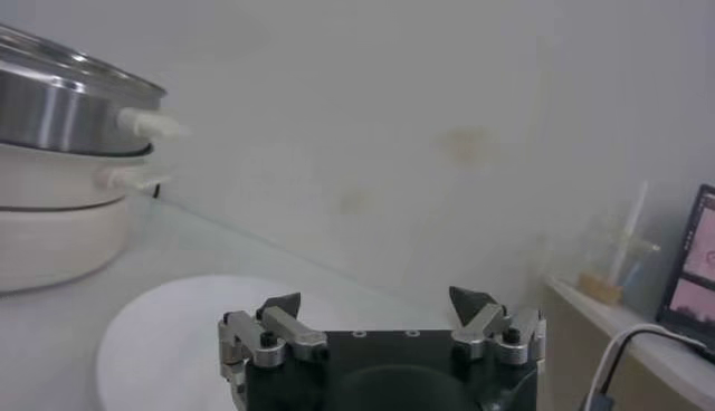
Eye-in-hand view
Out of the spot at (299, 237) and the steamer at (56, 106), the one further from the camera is the spot at (299, 237).
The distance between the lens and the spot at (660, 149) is 66.6 cm.
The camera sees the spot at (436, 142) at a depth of 68.2 cm.
